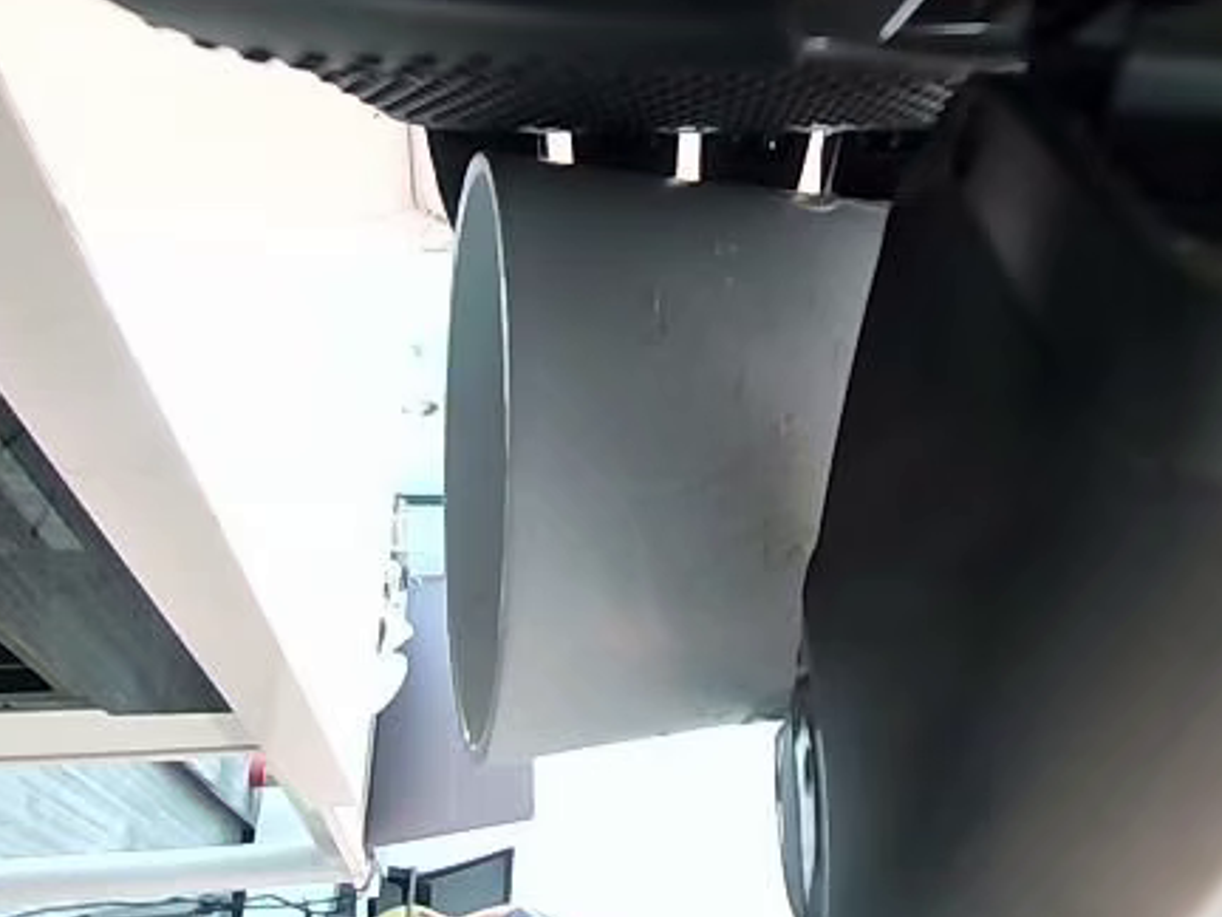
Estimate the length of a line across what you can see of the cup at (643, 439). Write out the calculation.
Physical span ≈ 6.4 cm
Endpoints: (604, 743), (676, 184)
Apparent span = √((676 - 604)² + (743 - 184)²) = 564 px
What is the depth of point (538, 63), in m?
0.06
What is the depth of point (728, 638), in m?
0.09
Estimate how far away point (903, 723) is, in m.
0.06
